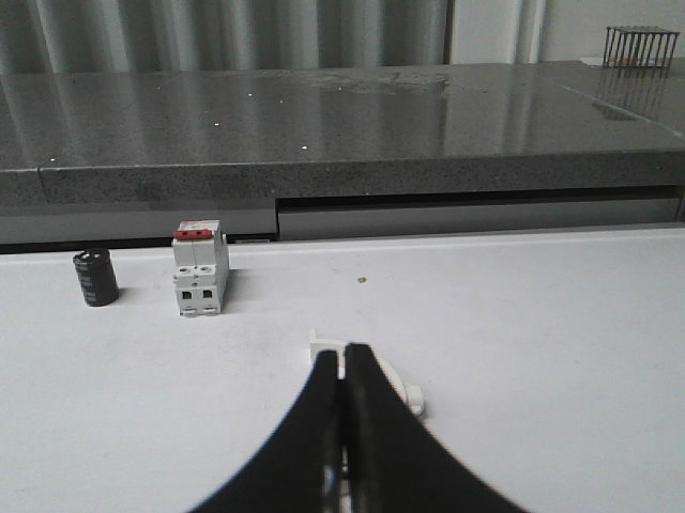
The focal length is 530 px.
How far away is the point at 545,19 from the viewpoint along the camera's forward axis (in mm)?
1058

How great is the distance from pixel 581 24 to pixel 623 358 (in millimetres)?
888

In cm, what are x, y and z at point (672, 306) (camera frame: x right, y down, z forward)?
(29.9, 5.6, 47.6)

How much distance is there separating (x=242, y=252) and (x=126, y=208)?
131 millimetres

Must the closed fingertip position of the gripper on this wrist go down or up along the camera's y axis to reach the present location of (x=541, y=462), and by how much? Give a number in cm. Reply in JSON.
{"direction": "down", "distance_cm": 10.3}

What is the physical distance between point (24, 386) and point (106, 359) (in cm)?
5.7

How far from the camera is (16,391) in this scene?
387mm

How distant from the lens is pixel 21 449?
34.0 cm

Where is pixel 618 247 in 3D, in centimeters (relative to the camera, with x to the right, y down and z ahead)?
(30.3, 0.4, 57.7)

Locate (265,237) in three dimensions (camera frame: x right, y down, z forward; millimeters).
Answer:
(-84, -7, 604)

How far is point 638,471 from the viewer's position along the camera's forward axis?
0.32 m

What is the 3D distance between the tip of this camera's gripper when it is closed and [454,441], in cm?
25.5

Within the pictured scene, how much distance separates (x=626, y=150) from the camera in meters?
0.56

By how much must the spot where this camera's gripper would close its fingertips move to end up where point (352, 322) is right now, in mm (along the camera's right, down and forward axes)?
(9, 36, 342)

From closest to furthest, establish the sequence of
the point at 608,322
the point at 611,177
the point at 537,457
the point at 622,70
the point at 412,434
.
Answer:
the point at 412,434, the point at 537,457, the point at 608,322, the point at 611,177, the point at 622,70

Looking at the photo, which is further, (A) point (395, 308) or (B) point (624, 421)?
(A) point (395, 308)

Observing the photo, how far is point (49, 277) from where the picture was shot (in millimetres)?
532

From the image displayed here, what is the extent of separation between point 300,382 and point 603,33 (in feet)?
3.42

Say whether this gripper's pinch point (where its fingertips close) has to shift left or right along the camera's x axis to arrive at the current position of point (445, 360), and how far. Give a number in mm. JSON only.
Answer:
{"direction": "right", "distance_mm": 80}

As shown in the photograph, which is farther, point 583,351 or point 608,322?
point 608,322

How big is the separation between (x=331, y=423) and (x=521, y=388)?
0.34 meters

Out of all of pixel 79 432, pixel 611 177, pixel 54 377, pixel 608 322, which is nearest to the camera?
pixel 79 432

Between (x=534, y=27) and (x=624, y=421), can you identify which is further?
(x=534, y=27)

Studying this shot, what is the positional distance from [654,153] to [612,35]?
59.5 cm

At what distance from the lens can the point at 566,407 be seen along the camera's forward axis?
0.37 meters

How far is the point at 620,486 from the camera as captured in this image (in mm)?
311

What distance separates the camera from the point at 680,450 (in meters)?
0.33
